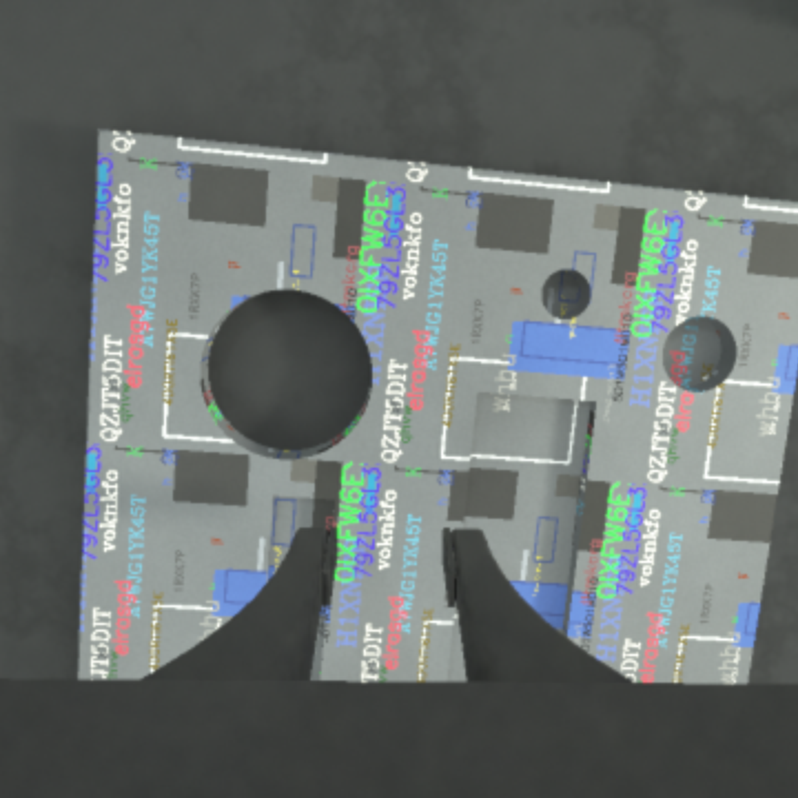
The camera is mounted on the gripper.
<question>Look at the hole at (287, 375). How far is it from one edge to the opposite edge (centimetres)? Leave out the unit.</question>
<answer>3.7</answer>
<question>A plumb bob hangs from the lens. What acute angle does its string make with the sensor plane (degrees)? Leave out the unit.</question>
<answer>81</answer>
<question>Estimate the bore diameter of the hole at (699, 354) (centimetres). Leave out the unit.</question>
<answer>1.7</answer>
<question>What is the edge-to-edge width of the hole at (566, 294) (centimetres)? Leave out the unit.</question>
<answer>1.1</answer>
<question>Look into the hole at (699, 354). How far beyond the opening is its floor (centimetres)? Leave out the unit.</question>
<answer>0.8</answer>
